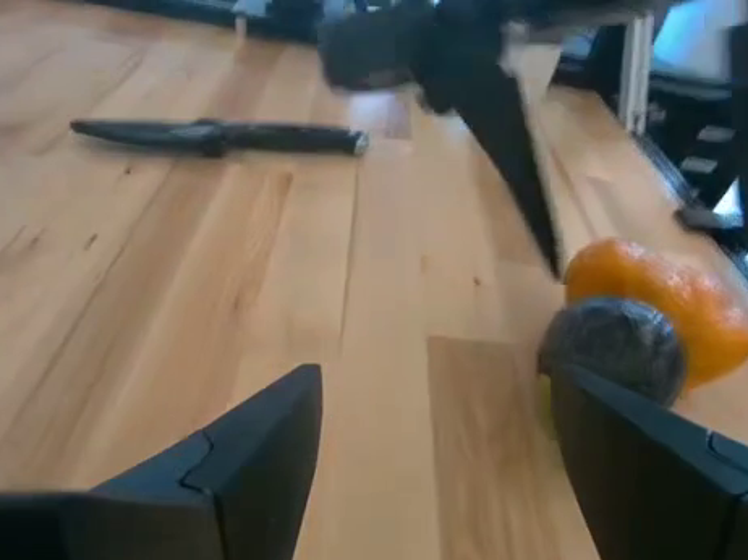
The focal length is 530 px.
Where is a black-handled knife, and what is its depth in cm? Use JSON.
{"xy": [206, 138], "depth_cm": 35.6}
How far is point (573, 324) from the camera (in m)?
0.219
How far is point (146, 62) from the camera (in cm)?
46.7
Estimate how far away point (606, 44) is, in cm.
59.3
